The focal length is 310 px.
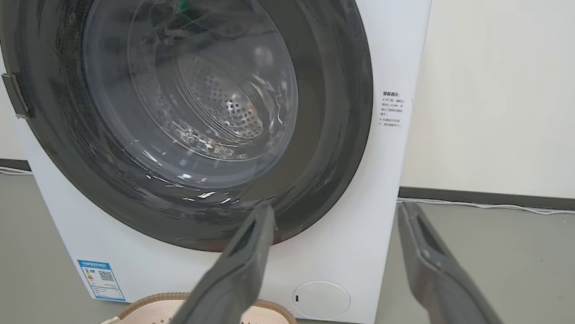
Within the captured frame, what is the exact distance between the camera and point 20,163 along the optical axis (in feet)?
3.94

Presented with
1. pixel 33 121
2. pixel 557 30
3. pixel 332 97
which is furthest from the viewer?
pixel 557 30

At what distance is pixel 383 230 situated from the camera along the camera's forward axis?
1.639 ft

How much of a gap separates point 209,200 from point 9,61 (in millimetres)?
313

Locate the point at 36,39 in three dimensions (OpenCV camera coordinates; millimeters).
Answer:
(-317, -156, 428)

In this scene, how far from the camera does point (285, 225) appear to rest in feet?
1.57

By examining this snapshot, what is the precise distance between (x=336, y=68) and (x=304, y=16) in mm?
66

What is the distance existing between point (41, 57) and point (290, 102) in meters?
0.33

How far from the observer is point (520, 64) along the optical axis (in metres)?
0.71

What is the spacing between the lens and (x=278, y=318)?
493 millimetres

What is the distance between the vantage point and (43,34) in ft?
1.40

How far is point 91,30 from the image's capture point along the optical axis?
0.44 m

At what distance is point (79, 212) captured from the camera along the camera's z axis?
58.1 cm

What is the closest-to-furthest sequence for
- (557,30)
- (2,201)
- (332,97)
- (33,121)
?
(332,97) < (33,121) < (557,30) < (2,201)

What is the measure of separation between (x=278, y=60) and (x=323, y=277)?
38.4 cm

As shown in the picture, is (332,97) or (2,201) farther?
(2,201)

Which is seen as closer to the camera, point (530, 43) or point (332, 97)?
point (332, 97)

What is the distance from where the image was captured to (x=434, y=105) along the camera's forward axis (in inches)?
31.74

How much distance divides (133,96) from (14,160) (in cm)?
102.2

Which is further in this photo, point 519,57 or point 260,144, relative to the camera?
point 519,57

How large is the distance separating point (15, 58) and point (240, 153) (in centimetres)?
31.0

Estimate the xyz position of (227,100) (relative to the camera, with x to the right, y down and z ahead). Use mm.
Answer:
(-87, -91, 478)

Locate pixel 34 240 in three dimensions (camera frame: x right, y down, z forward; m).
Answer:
(-0.658, 0.207, 0.894)
